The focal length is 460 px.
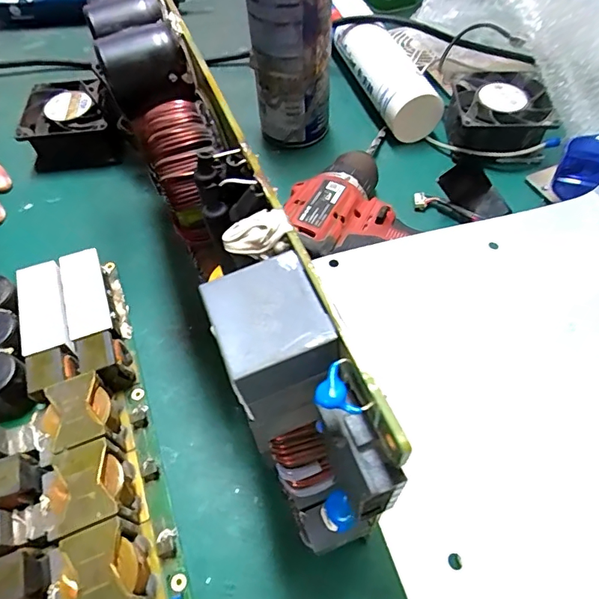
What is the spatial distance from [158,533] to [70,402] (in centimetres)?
8.7

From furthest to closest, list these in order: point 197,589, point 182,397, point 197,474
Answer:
point 182,397
point 197,474
point 197,589

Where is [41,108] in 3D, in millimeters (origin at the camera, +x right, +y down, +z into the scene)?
(-231, -170, 414)

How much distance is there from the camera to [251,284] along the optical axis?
106mm

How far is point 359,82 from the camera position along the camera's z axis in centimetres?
45.9

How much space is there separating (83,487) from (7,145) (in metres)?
0.433

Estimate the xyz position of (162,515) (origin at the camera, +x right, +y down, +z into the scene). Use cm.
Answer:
(-7.7, 12.1, 25.9)

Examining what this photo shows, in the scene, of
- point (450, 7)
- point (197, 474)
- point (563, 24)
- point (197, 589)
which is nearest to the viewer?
point (197, 589)

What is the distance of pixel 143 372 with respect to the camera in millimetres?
310

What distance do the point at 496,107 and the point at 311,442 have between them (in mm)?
374

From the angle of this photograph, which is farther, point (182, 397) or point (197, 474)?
point (182, 397)

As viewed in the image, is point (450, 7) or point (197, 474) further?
point (450, 7)

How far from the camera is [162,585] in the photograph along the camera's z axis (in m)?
0.238

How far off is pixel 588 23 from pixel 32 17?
0.607m

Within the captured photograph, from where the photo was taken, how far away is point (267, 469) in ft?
0.905

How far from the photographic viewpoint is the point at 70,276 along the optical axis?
312 mm

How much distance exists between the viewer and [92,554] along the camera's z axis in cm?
21.7

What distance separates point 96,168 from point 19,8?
0.295 metres

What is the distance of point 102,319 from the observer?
0.294 m

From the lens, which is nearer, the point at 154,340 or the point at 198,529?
the point at 198,529

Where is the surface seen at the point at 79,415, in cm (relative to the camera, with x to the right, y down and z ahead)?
(-12.2, 6.4, 25.6)

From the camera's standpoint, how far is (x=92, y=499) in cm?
23.2

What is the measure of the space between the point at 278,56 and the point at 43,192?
238 mm
